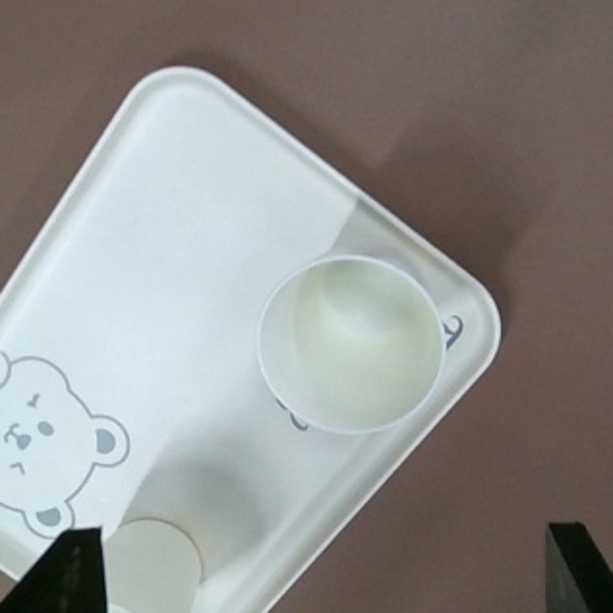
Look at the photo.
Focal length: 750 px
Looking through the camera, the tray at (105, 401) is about 41 cm away.
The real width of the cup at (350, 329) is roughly 8 cm.
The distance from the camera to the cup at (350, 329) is 39 cm.
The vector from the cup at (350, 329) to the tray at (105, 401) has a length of 15 cm.
